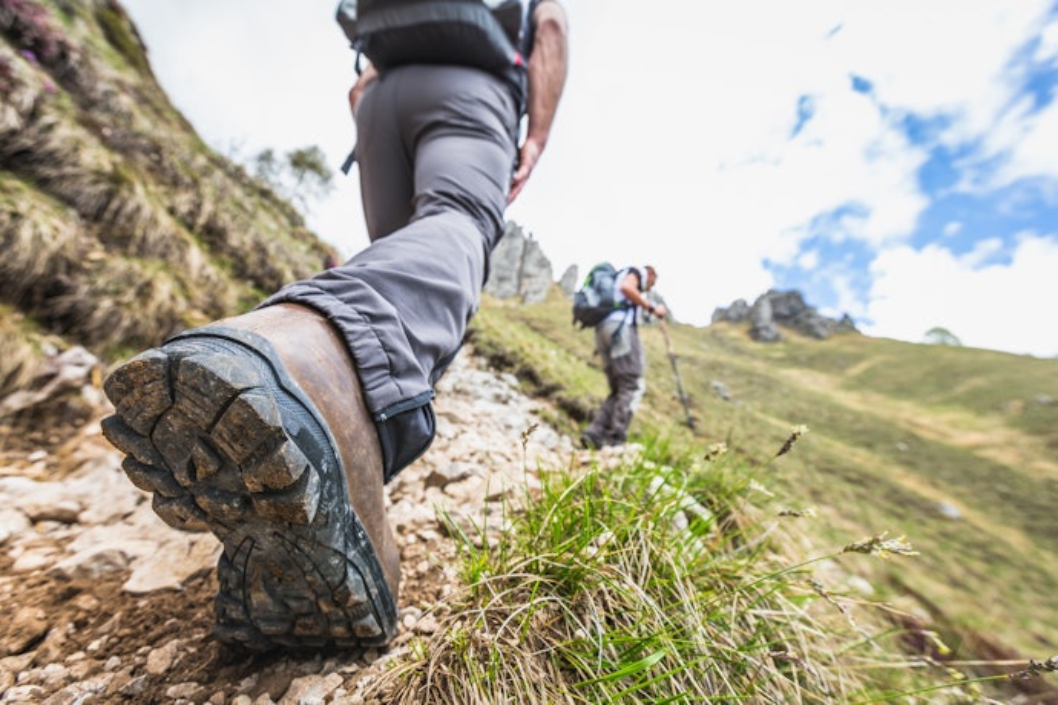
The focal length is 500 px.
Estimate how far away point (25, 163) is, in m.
2.246
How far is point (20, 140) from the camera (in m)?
2.241
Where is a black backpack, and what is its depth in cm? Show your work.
Location: (597, 296)
Edges: (583, 327), (609, 262)
Apparent size = sqrt((609 - 583)^2 + (327 - 262)^2) = 70 px
True size ≈ 54.7 cm
Depth = focal length * true size / apparent size = 500 * 54.7 / 70 = 390.7 cm
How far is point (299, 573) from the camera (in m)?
0.671
